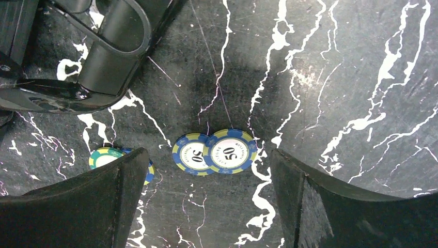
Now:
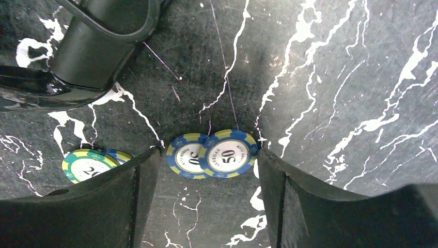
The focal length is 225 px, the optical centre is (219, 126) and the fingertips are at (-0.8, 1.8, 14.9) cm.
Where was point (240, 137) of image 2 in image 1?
[236, 135]
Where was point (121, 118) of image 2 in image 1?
[134, 120]
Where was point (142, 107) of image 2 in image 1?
[150, 110]
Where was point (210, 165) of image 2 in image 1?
[214, 161]
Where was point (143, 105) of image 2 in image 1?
[151, 109]
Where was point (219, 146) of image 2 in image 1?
[219, 144]
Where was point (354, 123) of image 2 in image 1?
[342, 122]
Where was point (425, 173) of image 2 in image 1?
[428, 173]
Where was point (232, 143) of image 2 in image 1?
[231, 141]
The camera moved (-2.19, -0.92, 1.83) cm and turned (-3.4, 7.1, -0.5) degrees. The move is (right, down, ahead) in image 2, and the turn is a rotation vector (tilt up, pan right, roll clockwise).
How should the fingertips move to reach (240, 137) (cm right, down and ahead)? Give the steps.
Same point in image 1: (236, 135)
Lens distortion: small
Without the rotation = (236, 135) rotated by (3.4, -7.1, 0.5) degrees = (208, 122)
Parallax in x = 208 − 240 = -32 px
Pixels from centre = 208 − 219 = -11 px
Depth = (focal length × move right − pixels from centre × move ahead) / parallax = (225 × (-2.19) − (-11) × 1.83) / (-32) = (-492.75 − (-20.13)) / (-32) = -472.62 / (-32) = 14.8 cm
Right of the camera = (x − centre x) × depth / focal length = (240 − 219) × 14.8 / 225 = 1.4 cm
Down from the camera = (y − centre y) × depth / focal length = (137 − 126) × 14.8 / 225 = 0.7 cm
Offset = (right, down, depth) − fingertips = (1.4, 0.7, 14.8) − (-0.8, 1.8, 14.9) = (2.2, -1.1, -0.1) cm
Between the fingers? maybe
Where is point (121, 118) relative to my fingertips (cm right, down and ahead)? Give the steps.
Same point in image 1: (134, 120)
Lens distortion: small
Without the rotation = (134, 120) rotated by (3.4, -7.1, 0.5) degrees = (100, 105)
Parallax in x = 100 − 121 = -21 px
Pixels from centre = 100 − 219 = -119 px
Depth = (focal length × move right − pixels from centre × move ahead) / parallax = (225 × (-2.19) − (-119) × 1.83) / (-21) = (-492.75 − (-217.77)) / (-21) = -274.98 / (-21) = 13.1 cm
Right of the camera = (x − centre x) × depth / focal length = (121 − 219) × 13.1 / 225 = -5.7 cm
Down from the camera = (y − centre y) × depth / focal length = (118 − 126) × 13.1 / 225 = -0.5 cm
Offset = (right, down, depth) − fingertips = (-5.7, -0.5, 13.1) − (-0.8, 1.8, 14.9) = (-4.9, -2.3, -1.8) cm
Between the fingers? no
